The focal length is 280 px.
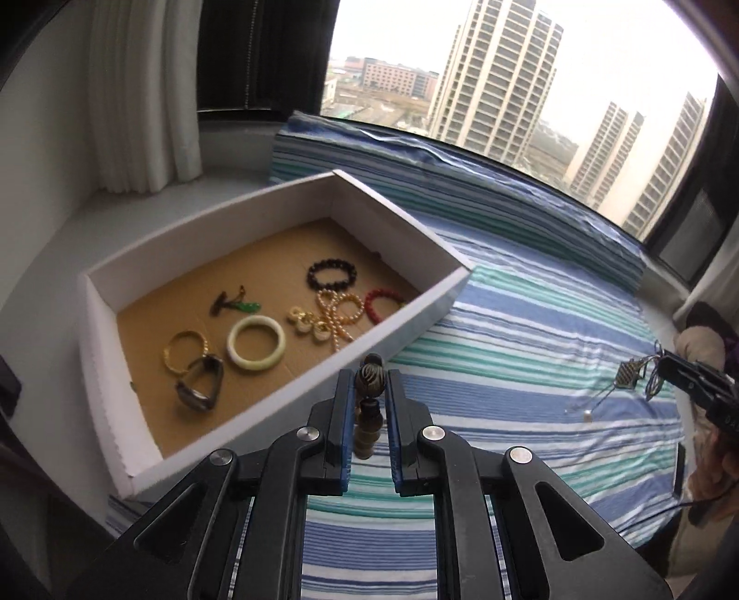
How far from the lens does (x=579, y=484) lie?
0.909ft

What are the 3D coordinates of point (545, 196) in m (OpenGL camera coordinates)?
(0.469, 0.286, -0.605)

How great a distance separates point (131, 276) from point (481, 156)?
32.68 inches

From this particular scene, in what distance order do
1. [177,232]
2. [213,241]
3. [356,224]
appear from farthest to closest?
1. [356,224]
2. [213,241]
3. [177,232]

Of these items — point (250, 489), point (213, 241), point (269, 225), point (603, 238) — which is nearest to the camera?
point (250, 489)

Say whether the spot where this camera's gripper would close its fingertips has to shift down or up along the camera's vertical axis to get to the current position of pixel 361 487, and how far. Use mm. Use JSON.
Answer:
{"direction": "down", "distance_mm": 162}

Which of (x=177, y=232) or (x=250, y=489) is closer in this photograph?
(x=250, y=489)

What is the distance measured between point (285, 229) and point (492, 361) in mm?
418

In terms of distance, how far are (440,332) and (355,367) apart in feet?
0.644

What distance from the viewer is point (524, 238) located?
64.8 centimetres

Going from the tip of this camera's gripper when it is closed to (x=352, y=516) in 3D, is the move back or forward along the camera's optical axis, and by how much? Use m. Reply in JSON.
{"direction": "forward", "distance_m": 0.109}

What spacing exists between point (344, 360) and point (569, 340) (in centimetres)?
47.4

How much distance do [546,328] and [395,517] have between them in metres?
0.429

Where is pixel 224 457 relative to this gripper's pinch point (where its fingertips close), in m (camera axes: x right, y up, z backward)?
(-0.039, -0.007, 0.068)

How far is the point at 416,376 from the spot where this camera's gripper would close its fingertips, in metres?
0.250

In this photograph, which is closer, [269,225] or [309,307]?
[309,307]

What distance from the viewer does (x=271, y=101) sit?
1.936 feet

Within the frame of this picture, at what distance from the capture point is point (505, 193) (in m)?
0.585

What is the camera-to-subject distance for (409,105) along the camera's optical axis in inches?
23.95

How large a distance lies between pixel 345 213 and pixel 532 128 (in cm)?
61.2

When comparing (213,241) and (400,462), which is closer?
(400,462)

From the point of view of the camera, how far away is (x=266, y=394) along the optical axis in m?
0.306

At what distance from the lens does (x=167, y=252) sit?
13.28 inches

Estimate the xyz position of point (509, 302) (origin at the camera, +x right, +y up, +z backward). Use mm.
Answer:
(268, 6, -494)

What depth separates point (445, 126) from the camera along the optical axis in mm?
639

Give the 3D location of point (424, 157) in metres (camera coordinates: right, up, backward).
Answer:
(0.127, 0.331, -0.568)

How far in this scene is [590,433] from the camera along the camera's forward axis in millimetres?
337
